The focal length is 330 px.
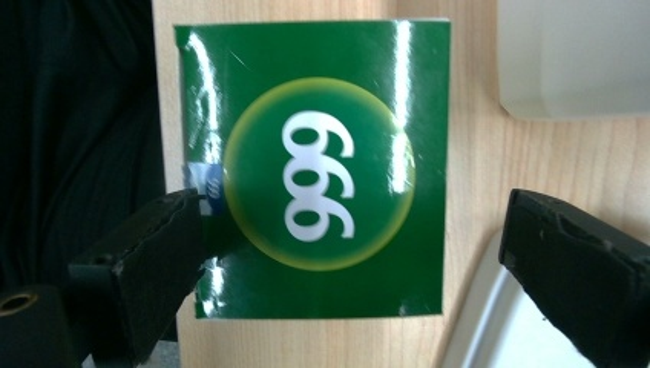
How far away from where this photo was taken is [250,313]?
100 millimetres

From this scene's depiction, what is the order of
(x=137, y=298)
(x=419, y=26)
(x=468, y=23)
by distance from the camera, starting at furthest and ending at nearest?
(x=468, y=23) → (x=419, y=26) → (x=137, y=298)

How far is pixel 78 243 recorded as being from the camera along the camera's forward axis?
0.854ft

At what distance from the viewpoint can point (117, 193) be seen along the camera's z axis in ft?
0.862

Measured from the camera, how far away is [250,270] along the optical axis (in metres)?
0.098

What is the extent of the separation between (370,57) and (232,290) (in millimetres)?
78

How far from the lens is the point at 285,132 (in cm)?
9.3

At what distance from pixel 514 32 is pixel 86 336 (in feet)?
0.560

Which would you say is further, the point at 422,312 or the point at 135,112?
the point at 135,112

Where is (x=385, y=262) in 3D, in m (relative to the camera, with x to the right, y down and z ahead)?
(0.018, 0.023, 0.098)

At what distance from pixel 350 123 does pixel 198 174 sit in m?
0.046

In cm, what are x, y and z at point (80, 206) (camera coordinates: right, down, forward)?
(-19.0, 1.8, 25.8)

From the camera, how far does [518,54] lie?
13.6cm

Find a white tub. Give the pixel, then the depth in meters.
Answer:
[572, 59], 0.111 meters

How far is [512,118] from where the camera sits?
0.166 m

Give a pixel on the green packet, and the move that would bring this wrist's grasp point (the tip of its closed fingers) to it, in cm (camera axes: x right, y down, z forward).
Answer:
(315, 177), offset (-1.1, -0.8, -1.8)

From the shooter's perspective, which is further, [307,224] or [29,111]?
[29,111]

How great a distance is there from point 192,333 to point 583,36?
215mm

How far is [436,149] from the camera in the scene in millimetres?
94
